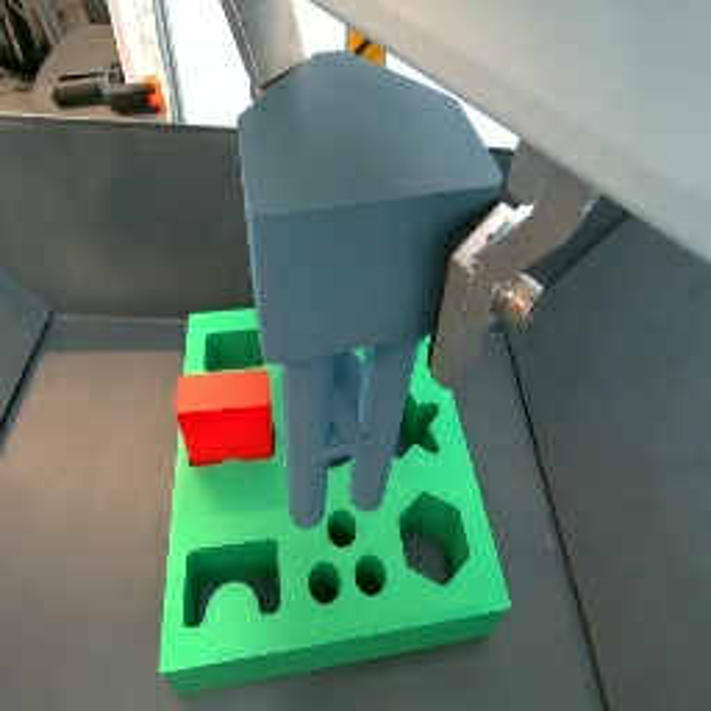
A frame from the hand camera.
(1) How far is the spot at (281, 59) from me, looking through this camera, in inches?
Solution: 5.6 in, roughly.
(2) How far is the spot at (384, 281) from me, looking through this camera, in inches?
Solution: 5.1 in, roughly.
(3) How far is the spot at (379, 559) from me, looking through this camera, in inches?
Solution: 12.0 in, roughly.
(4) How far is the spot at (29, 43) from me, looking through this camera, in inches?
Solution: 69.6 in, roughly.
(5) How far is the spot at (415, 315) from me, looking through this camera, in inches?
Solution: 5.6 in, roughly.
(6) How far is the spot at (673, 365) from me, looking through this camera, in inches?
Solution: 13.9 in, roughly.
